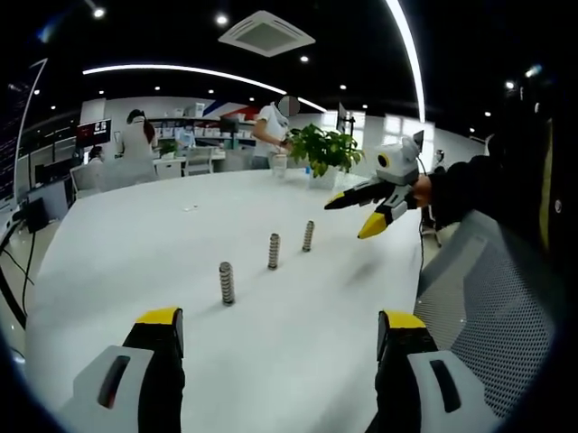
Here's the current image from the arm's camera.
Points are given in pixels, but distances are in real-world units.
**Straight-line distance, the spot at pixel (376, 286) to the spot at pixel (250, 179)?**
91.8 cm.

**Of the spot at pixel (200, 152) and the spot at pixel (237, 304), which one is farther from the camera?**
The spot at pixel (200, 152).

**What is the distance between the camera and the spot at pixel (348, 152)?**
87.6 cm.

**Depth to the spot at pixel (376, 286), please.**
26.9 cm.

